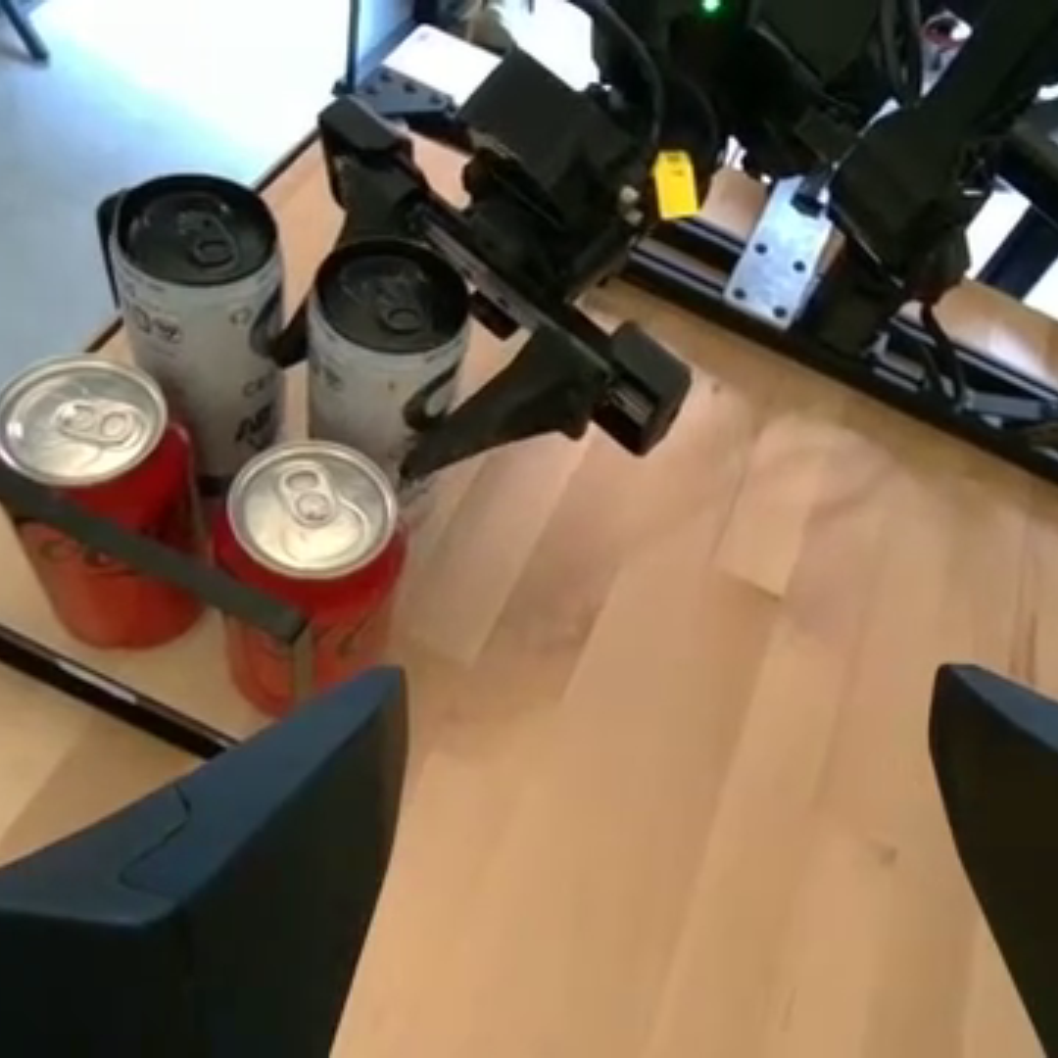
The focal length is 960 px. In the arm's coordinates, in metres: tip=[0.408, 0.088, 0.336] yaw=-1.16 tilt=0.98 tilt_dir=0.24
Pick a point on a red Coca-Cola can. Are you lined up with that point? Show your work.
Red Coca-Cola can: pixel (89, 439)
Going straight down, the gripper lands: below the image
Offset right in the image ≈ -0.132 m
Offset up in the image ≈ 0.156 m
Image right, in the arm's axes = (cos(yaw), sin(yaw)) = (cos(-1.16), sin(-1.16)) = (0.399, -0.917)
Image up, in the arm's axes = (-sin(yaw), cos(yaw)) = (0.917, 0.399)
Move = offset right × image right + offset up × image up = -0.132 × (0.399, -0.917) + 0.156 × (0.917, 0.399) = (0.090, 0.183) m
Target = tip + move = (0.408, 0.088) + (0.090, 0.183) = (0.498, 0.271) m
Distance to move = √(0.090² + 0.183²) = 0.204 m
Lined up (within 0.02 m)? 0.204 ≥ 0.02, so no
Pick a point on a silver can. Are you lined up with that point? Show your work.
Silver can: pixel (392, 292)
Going straight down, the gripper lands: below the image
Offset right in the image ≈ -0.042 m
Offset up in the image ≈ 0.214 m
Image right, in the arm's axes = (cos(yaw), sin(yaw)) = (cos(-1.16), sin(-1.16)) = (0.399, -0.917)
Image up, in the arm's axes = (-sin(yaw), cos(yaw)) = (0.917, 0.399)
Move = offset right × image right + offset up × image up = -0.042 × (0.399, -0.917) + 0.214 × (0.917, 0.399) = (0.179, 0.124) m
Target = tip + move = (0.408, 0.088) + (0.179, 0.124) = (0.587, 0.212) m
Distance to move = √(0.179² + 0.124²) = 0.218 m
Lined up (within 0.02 m)? 0.218 ≥ 0.02, so no
